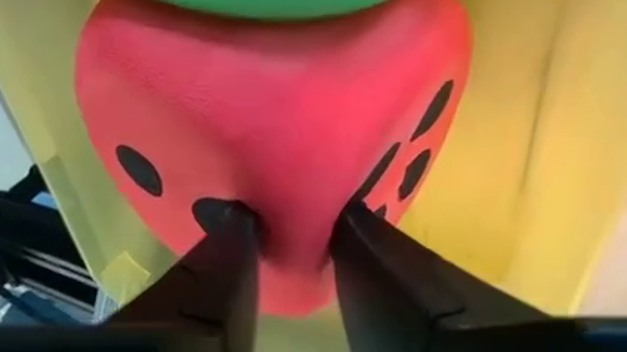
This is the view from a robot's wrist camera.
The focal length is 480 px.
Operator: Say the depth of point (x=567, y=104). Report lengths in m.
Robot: 0.150
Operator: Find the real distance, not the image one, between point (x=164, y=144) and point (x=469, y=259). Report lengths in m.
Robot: 0.144
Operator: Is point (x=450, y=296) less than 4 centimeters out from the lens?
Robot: No
